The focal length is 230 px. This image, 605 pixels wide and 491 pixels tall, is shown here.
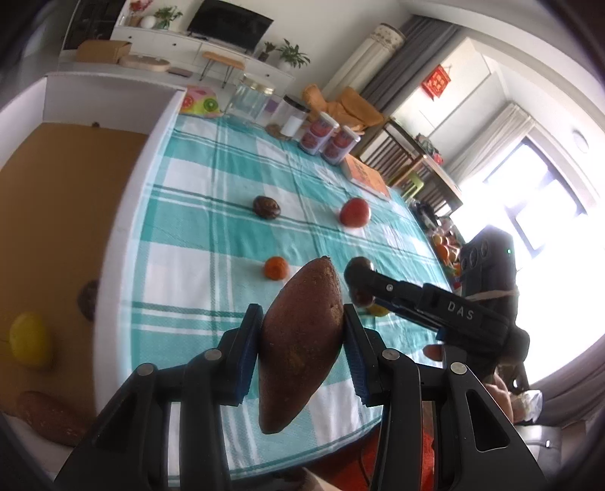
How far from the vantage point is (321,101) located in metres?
1.883

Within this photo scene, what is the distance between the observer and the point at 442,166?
294.6 centimetres

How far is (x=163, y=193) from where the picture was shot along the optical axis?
0.277 m

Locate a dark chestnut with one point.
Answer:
(88, 300)

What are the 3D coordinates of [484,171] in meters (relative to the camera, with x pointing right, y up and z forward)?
(2.649, 1.126, 2.424)

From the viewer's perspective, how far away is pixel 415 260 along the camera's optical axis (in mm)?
631

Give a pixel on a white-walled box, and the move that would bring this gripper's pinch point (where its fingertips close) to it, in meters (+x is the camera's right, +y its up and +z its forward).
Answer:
(124,212), offset (-0.124, 0.062, 0.000)

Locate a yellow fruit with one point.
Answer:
(29,340)

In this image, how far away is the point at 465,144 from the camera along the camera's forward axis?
2637 mm

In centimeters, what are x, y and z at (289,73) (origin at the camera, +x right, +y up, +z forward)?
(-11.3, 210.9, 221.6)

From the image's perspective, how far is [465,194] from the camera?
271.7cm

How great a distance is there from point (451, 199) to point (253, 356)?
3.542 m

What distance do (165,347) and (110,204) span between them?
0.183 m

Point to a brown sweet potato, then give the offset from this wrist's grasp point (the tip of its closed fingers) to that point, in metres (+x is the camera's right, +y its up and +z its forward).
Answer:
(301, 340), offset (0.001, 0.000, -0.044)

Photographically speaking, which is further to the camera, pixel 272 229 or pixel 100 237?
pixel 272 229

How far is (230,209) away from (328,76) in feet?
9.818

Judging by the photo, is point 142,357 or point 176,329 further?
point 176,329

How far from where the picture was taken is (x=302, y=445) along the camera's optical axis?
190 millimetres

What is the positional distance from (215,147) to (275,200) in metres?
0.165

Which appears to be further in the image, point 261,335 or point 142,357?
point 142,357

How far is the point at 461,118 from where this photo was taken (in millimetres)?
2247
